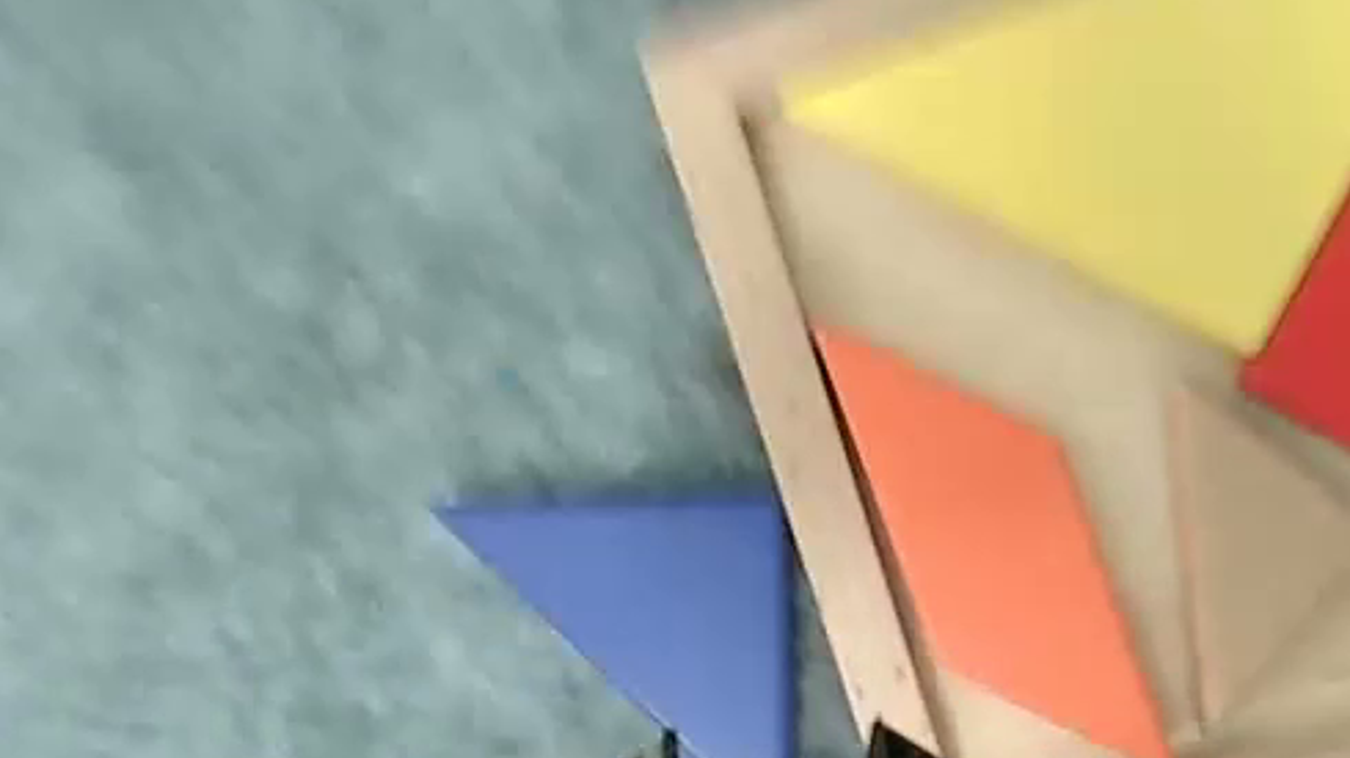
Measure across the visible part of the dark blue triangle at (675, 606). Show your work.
True size ≈ 3.6 cm
Edge pixels: (607, 679), (778, 496)
Apparent size = √((778 - 607)² + (679 - 496)²) = 250 px
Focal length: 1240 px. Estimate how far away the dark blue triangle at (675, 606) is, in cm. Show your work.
Depth = focal length × true size / apparent size = 1240 × 3.6 / 250 = 17.9 cm
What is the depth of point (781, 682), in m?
0.173
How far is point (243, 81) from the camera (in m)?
0.168
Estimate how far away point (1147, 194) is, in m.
0.155
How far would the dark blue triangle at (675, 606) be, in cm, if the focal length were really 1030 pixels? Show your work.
Depth = focal length × true size / apparent size = 1030 × 3.6 / 250 = 14.8 cm
